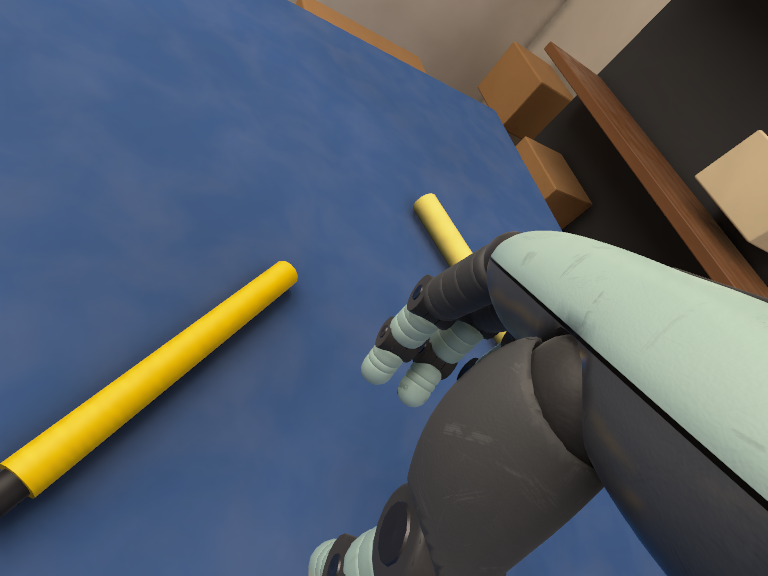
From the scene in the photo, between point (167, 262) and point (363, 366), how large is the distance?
12.3 centimetres

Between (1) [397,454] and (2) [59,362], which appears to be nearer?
(2) [59,362]

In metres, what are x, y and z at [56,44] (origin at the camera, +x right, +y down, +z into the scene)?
(-0.200, -0.149, 0.275)

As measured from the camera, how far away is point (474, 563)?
0.08m

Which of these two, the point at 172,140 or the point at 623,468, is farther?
the point at 172,140

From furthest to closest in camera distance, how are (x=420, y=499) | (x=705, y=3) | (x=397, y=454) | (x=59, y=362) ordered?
(x=705, y=3) → (x=397, y=454) → (x=59, y=362) → (x=420, y=499)

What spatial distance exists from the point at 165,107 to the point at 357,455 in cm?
25.1

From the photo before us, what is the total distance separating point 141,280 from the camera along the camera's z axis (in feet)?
0.72

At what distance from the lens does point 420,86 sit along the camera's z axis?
56.9 centimetres

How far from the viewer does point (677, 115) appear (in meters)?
1.15

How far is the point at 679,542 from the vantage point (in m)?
0.05

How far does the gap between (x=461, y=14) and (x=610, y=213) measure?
0.95 meters

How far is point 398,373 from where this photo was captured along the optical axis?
0.914ft

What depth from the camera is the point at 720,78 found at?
1.08 metres

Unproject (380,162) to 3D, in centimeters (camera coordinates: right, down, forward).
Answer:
(-0.3, -11.4, 41.0)

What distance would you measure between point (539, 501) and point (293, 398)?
17.4cm

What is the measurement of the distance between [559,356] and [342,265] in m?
0.24

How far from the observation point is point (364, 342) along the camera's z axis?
27.7cm

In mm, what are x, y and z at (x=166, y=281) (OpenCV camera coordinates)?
(-110, -3, 227)

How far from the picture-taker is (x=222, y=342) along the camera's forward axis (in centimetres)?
21.5

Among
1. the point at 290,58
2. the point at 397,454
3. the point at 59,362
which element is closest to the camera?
the point at 59,362

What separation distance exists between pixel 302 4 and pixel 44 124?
49.77 inches

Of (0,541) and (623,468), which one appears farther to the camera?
(0,541)
